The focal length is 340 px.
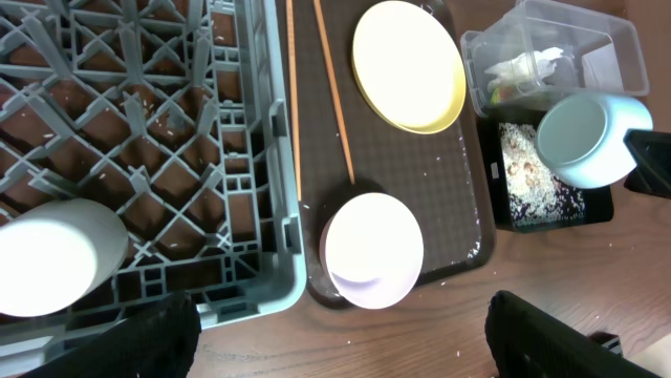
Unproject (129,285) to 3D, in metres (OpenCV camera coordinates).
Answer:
(-0.177, 0.081, 0.286)

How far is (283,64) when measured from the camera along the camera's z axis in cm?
38.8

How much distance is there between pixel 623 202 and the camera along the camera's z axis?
2.223 ft

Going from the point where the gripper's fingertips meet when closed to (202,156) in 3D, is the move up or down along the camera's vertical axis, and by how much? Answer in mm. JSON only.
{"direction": "up", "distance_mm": 66}

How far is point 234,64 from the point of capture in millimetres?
350

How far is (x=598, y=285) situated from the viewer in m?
0.603

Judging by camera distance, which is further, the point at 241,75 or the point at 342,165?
the point at 342,165

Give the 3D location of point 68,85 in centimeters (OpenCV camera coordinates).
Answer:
(-23.2, -8.9, 29.0)

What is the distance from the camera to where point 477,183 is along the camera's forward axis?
0.494 meters

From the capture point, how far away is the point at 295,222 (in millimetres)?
274

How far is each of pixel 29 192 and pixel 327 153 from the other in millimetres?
272

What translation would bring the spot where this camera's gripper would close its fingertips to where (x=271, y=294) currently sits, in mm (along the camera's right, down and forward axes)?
(-53, 50, 177)

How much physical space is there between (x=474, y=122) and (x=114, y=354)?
526mm

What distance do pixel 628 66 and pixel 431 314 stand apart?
0.562 metres

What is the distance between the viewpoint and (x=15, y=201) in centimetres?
26.9

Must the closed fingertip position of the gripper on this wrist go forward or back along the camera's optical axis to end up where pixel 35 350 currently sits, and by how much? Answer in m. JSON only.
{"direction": "forward", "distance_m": 0.108}

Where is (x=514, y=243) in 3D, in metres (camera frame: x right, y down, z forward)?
(0.271, 0.082, 0.522)

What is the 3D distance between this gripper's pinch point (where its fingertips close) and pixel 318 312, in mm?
295

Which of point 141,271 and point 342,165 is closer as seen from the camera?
point 141,271

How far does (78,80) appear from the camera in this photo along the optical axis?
0.948 feet

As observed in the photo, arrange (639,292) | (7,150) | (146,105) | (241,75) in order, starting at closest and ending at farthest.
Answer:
(7,150) → (146,105) → (241,75) → (639,292)

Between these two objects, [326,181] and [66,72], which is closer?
[66,72]

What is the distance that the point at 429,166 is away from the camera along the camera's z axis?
46.3 centimetres

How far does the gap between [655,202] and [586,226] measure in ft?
0.911

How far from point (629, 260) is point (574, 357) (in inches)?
31.66

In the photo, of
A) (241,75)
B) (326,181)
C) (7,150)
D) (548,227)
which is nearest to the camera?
(7,150)

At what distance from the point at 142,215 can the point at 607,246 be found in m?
0.761
